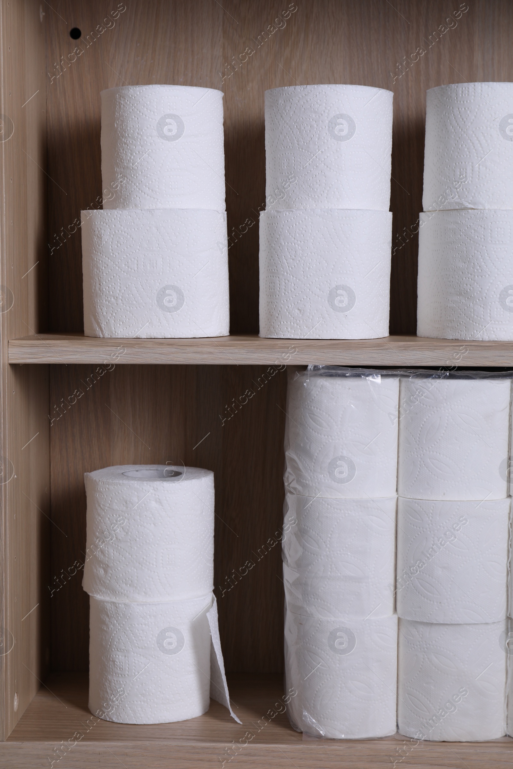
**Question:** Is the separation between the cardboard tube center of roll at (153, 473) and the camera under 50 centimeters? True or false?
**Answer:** false

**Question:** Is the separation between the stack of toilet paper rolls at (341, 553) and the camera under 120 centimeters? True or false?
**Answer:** true

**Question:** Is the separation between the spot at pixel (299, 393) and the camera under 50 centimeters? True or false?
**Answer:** false

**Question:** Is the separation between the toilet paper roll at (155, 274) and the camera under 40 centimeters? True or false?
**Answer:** false

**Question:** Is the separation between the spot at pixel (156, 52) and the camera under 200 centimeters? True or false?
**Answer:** true

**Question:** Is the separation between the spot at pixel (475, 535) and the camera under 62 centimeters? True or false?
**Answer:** false

